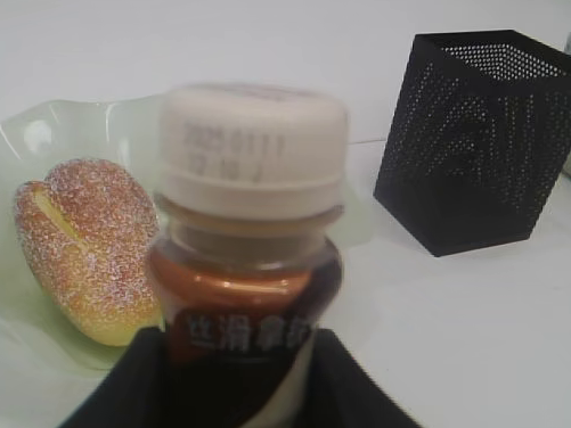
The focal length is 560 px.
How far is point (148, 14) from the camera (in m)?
0.683
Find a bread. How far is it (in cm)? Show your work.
Pixel: (86, 221)
Edge pixels: (40, 284), (155, 219)
Size in the image = √((155 − 40)² + (284 − 219)²) = 132 px
Physical size ≈ 5.7 cm
Depth = focal length × physical size ÷ size in the image = 560 × 5.7 ÷ 132 = 24.2 cm
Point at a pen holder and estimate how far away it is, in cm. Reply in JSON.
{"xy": [494, 104], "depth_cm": 27.6}
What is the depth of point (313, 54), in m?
0.602
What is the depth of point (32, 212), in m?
0.248
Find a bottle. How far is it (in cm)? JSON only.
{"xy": [243, 263], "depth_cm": 9.4}
